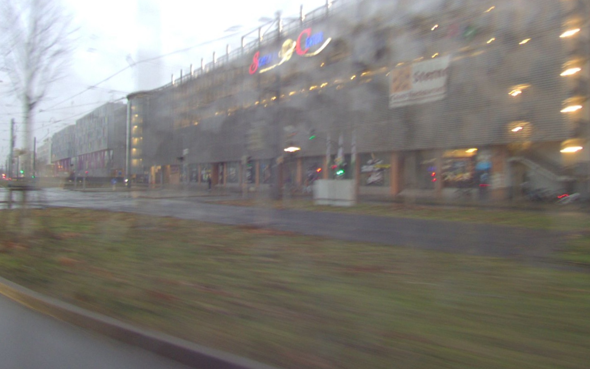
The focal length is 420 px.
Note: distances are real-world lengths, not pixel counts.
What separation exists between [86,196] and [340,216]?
110ft

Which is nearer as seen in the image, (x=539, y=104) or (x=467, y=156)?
(x=539, y=104)

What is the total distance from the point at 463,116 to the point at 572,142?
8.30 m

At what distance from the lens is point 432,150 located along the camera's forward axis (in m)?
44.0

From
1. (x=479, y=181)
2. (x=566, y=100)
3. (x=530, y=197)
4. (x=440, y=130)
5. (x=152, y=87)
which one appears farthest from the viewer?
(x=440, y=130)

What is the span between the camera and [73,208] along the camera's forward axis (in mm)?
22026

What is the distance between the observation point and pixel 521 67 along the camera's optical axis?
34.5 meters

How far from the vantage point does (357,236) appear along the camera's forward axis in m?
11.6

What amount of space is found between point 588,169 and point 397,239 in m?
30.2

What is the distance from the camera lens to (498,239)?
1139 centimetres

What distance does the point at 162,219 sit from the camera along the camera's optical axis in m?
15.3

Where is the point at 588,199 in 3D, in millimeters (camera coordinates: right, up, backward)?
(22407, -1103, -33676)

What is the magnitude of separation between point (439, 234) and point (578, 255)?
3.64 m

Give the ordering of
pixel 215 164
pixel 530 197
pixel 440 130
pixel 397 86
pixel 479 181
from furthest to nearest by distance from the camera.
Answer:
pixel 215 164, pixel 397 86, pixel 440 130, pixel 479 181, pixel 530 197

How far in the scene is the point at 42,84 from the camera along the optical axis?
26.3ft

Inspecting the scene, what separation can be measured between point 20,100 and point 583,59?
38.8 meters

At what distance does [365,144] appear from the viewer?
47720 millimetres

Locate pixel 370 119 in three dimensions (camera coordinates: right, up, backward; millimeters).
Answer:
(8490, 7109, -47161)

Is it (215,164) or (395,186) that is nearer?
(395,186)

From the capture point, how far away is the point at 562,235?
42.3 feet

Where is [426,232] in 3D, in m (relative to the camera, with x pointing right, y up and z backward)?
(3.87, -1.37, -12.74)

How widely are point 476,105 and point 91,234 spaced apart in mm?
35252

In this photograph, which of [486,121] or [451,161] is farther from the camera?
[451,161]
